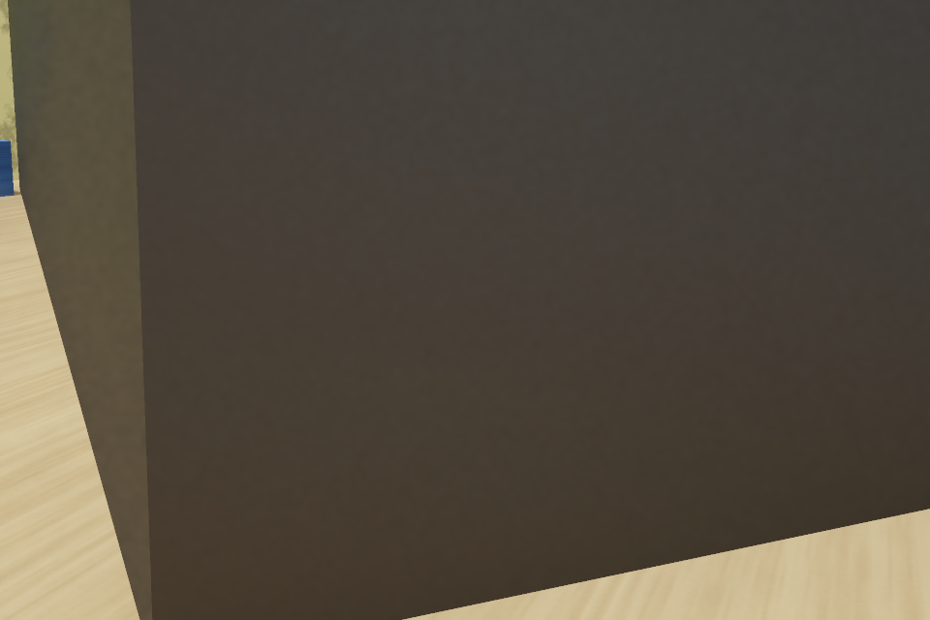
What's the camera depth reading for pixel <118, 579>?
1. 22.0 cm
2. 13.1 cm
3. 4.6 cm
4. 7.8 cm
2.
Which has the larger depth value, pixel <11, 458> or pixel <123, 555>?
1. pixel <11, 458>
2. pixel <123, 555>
1.
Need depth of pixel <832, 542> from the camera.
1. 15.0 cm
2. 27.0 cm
1.
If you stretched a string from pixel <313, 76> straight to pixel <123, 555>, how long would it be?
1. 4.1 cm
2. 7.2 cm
2.
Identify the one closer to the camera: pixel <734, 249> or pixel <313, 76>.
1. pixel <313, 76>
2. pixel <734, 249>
1.
